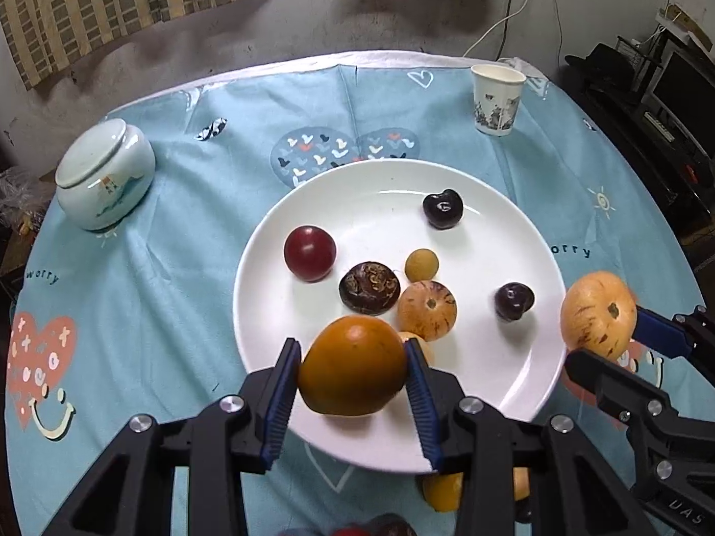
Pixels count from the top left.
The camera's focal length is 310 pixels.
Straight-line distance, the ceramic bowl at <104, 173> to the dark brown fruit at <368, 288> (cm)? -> 28.8cm
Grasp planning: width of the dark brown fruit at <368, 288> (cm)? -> 4.1cm
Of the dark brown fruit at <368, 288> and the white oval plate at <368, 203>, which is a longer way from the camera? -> the white oval plate
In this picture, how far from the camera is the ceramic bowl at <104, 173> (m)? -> 0.240m
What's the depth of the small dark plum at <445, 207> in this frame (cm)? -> 25.3cm
